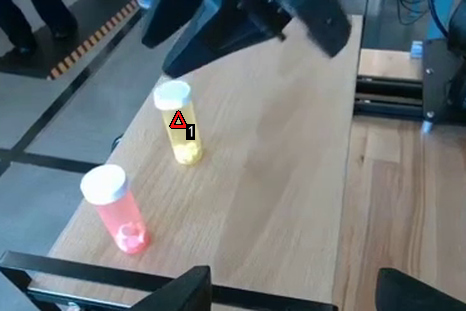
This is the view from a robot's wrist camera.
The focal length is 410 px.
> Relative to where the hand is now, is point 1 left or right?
left
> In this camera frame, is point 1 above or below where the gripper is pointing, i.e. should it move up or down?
up
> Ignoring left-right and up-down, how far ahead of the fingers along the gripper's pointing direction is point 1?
21.1 centimetres
